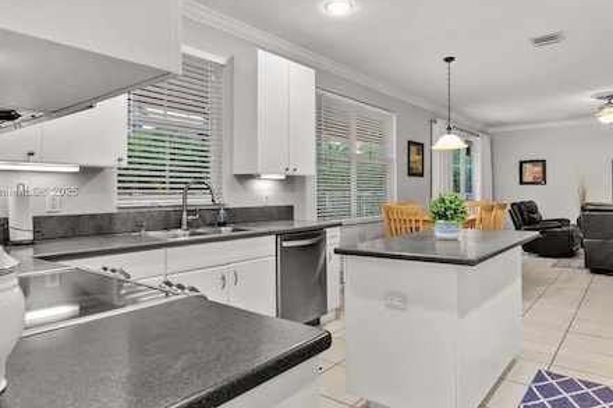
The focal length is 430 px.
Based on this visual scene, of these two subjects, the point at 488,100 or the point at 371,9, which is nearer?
the point at 371,9

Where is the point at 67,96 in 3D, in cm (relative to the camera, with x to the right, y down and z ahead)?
(-49, -22, 92)

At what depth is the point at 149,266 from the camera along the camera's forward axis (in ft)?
8.18

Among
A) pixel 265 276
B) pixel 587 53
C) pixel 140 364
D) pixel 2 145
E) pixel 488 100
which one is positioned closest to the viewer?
pixel 140 364

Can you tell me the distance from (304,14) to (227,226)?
1.84 metres

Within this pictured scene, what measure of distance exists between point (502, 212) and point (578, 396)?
8.77 ft

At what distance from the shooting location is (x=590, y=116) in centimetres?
790

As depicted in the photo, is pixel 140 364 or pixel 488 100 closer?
pixel 140 364

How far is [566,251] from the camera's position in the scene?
657cm

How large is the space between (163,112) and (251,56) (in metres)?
0.87

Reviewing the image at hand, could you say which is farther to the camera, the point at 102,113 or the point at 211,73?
the point at 211,73

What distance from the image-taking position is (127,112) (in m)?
2.90

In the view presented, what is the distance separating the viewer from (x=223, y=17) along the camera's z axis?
11.4 feet

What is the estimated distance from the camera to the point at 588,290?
15.0 feet

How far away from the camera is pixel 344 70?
4.84 meters

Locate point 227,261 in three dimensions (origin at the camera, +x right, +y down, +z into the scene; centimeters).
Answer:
(-51, 38, 290)

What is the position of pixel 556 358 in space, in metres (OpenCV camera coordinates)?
(1.75, 1.08, 2.85)

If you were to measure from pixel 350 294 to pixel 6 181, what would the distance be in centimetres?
204

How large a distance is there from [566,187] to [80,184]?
9012 mm

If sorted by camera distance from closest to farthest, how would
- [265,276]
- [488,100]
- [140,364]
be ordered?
[140,364] → [265,276] → [488,100]

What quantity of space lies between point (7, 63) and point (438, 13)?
132 inches

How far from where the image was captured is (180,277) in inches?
104

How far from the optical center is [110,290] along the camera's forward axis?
4.57 ft
